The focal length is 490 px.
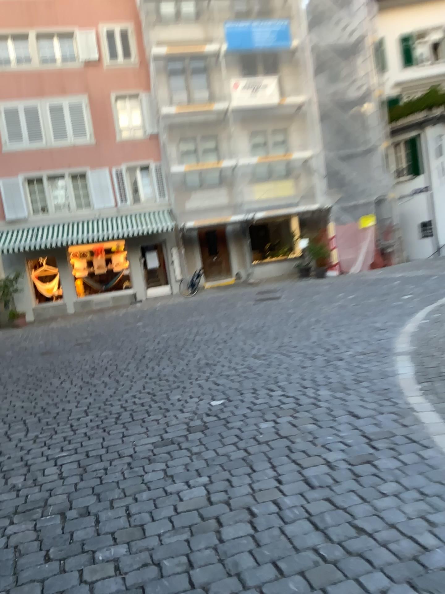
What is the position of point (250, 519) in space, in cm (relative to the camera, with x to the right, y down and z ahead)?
(14, 115, 247)

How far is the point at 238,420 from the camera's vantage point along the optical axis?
396cm

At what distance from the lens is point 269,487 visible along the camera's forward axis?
9.12 feet

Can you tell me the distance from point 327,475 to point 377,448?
48 cm

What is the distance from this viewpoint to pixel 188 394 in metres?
4.83

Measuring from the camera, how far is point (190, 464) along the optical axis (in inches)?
127

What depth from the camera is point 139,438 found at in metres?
3.80

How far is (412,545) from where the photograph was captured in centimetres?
212

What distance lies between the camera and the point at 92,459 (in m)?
3.50

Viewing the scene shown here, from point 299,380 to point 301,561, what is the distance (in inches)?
110

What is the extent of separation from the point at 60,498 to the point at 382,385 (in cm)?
282

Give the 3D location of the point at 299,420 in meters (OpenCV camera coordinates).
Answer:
(0.60, 0.99, 3.78)

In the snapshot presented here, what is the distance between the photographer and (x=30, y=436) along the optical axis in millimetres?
4160

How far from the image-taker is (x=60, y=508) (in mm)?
2846

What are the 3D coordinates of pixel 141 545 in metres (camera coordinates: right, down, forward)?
(-0.39, 1.23, 2.38)
